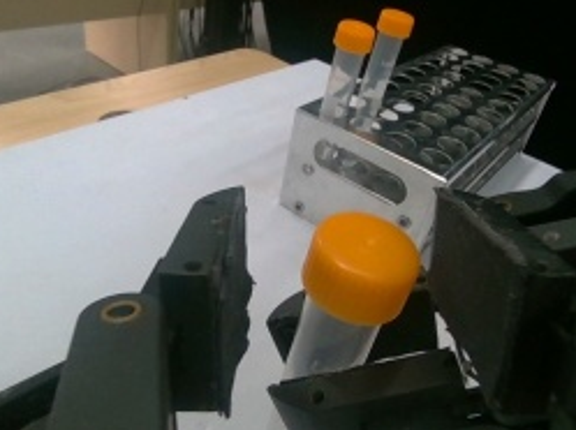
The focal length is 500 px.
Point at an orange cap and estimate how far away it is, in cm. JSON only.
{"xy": [362, 257], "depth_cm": 9.0}
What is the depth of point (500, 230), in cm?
8.1
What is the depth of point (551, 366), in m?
0.07
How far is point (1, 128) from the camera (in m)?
0.40
